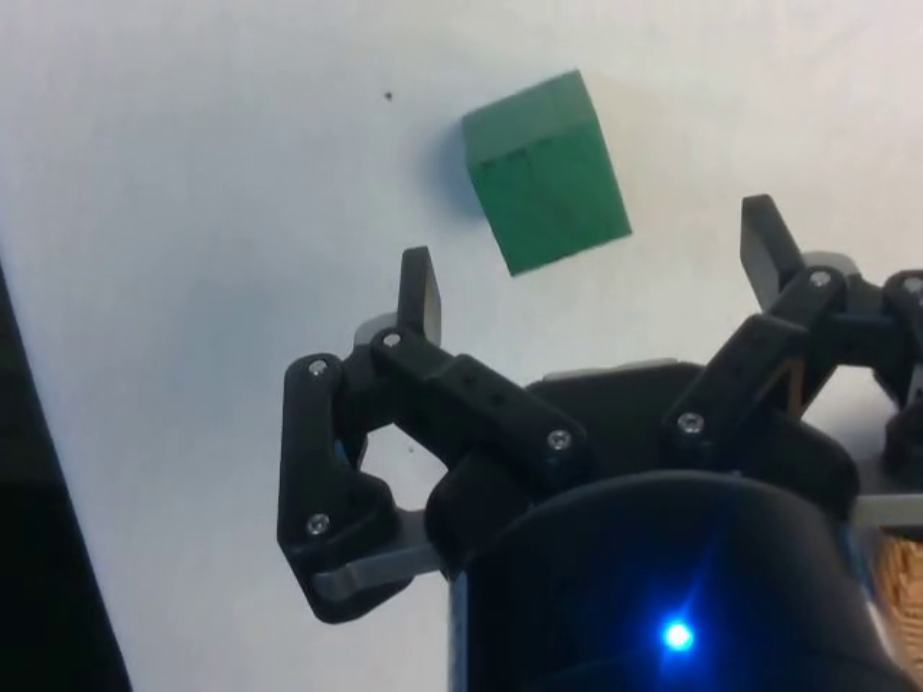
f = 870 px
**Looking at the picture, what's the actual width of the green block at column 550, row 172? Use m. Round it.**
0.05 m

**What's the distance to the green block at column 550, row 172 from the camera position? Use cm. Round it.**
30 cm

